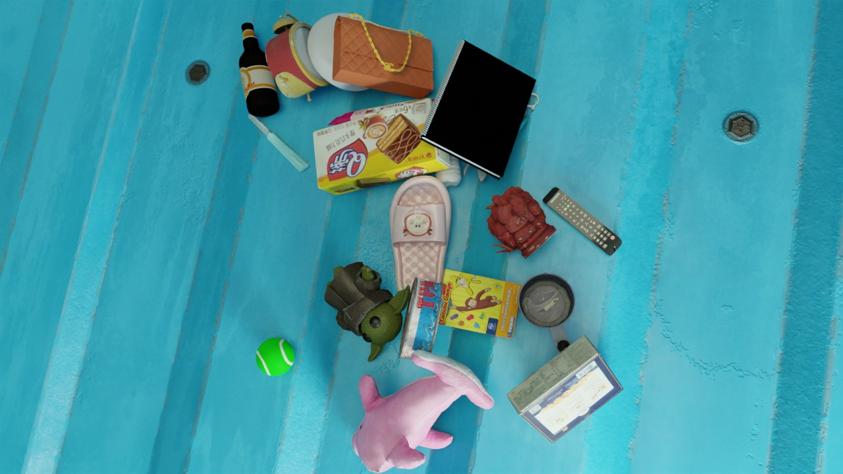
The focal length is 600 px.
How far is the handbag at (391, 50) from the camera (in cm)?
104.6
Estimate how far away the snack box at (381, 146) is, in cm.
104.3
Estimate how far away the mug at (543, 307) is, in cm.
94.3
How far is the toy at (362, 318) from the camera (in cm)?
100.6
